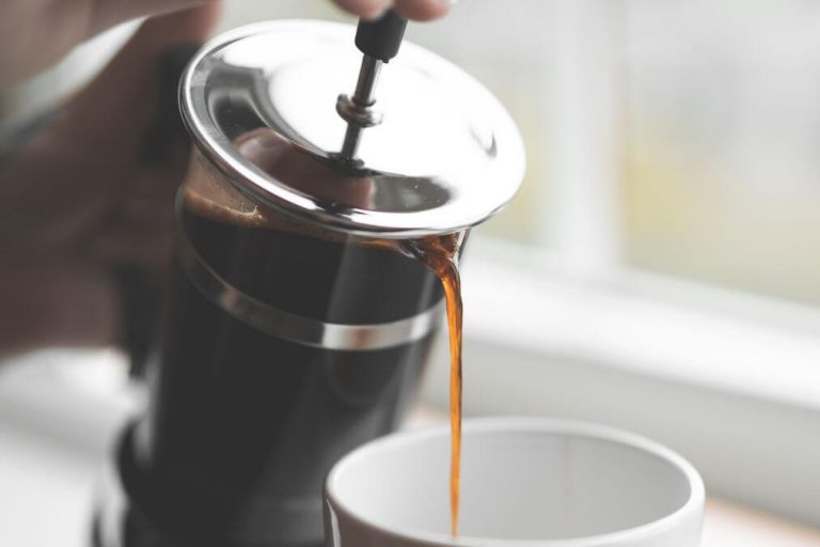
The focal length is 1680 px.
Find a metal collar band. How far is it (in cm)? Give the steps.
Pixel: (298, 322)
Edges: (179, 265), (422, 337)
Size in pixels = sqrt((422 - 179)**2 + (337 - 265)**2) = 253 px
True size ~ 7.0 cm
Distance = focal length * true size / size in pixels = 1680 * 7.0 / 253 = 46.5 cm
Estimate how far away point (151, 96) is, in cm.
60.6
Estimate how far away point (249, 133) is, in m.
0.430
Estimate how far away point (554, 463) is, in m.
0.488
